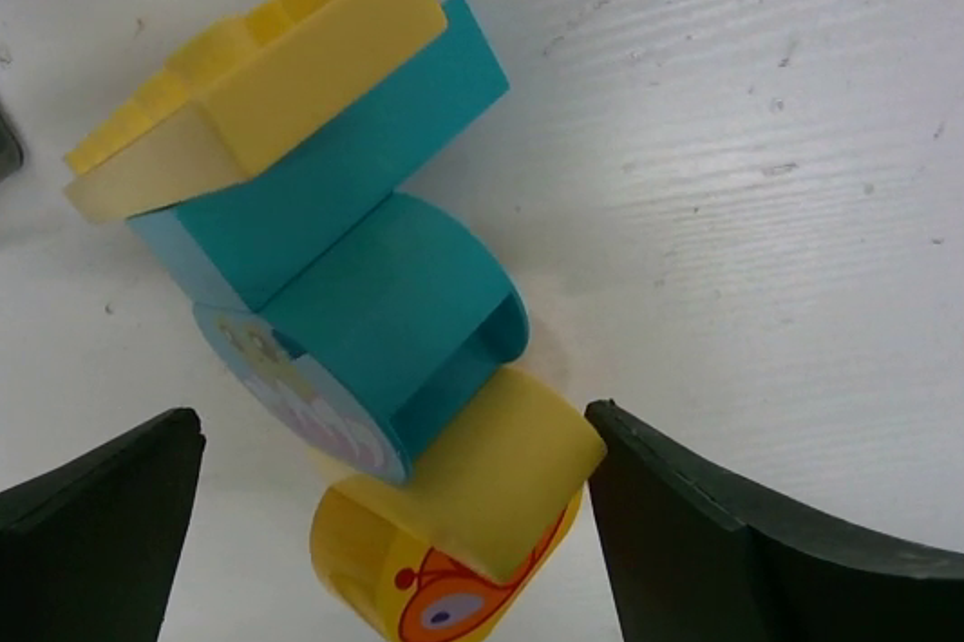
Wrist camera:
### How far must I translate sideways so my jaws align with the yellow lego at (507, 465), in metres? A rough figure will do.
right 0.02

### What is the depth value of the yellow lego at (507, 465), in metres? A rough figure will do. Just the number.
0.12

